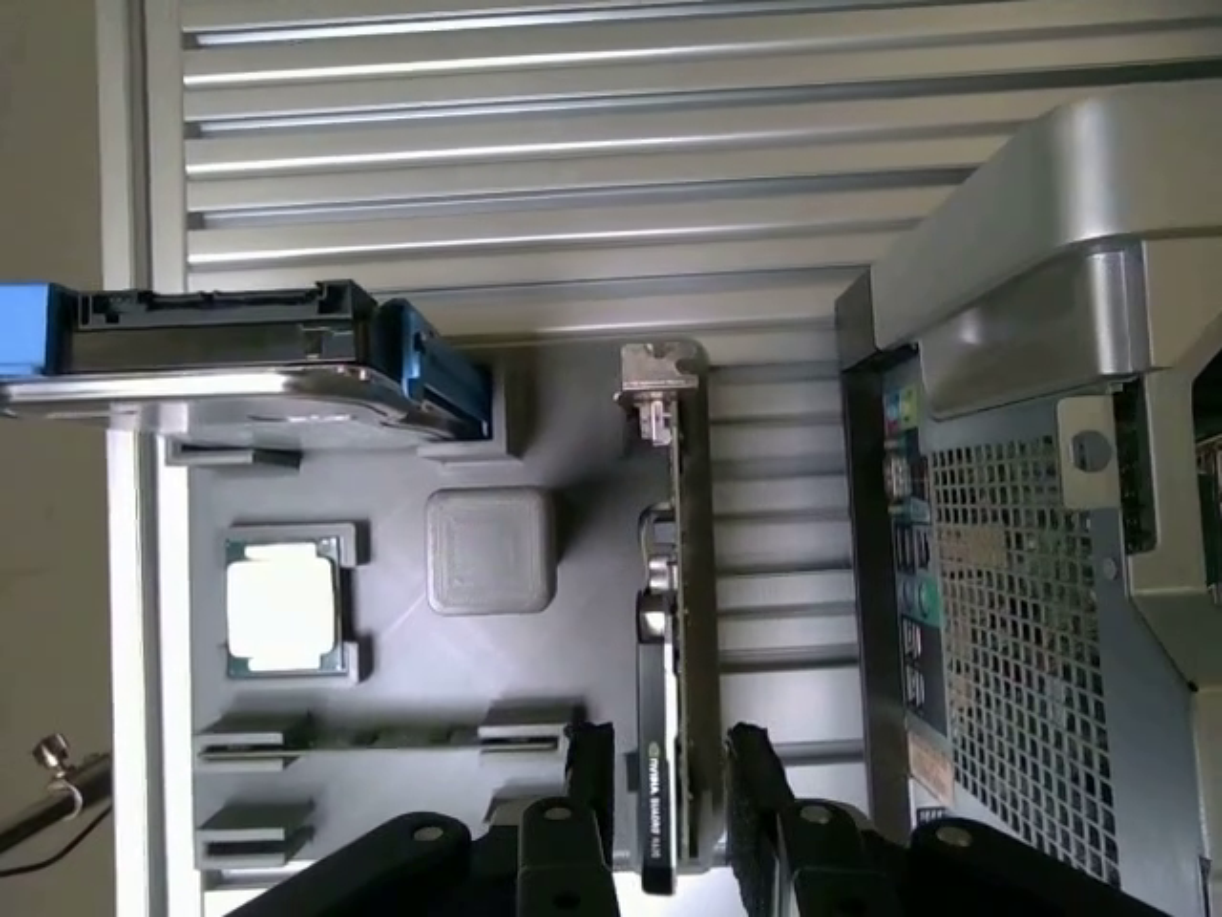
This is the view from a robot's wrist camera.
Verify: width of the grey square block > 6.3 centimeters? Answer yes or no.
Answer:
No
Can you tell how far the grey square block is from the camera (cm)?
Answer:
17.0
